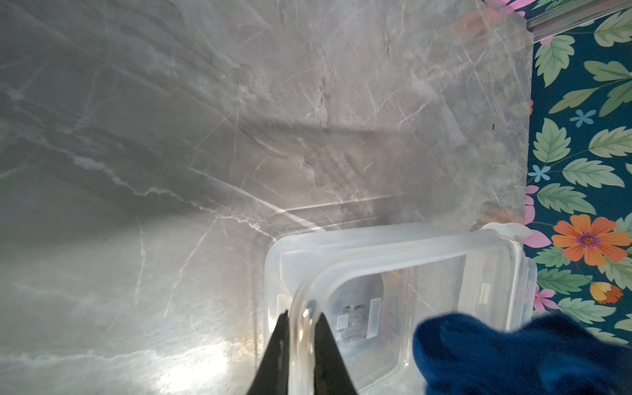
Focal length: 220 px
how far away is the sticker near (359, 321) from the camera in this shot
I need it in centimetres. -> It's about 20 cm away.
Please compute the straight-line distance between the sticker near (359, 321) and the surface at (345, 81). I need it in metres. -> My estimate is 0.19 m.
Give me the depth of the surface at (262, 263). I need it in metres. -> Maybe 0.15 m.
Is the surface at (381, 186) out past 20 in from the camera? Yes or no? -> No
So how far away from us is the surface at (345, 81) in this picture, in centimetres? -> Maybe 18 cm.
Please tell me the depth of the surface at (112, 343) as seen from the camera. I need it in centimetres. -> I'd say 11 cm.
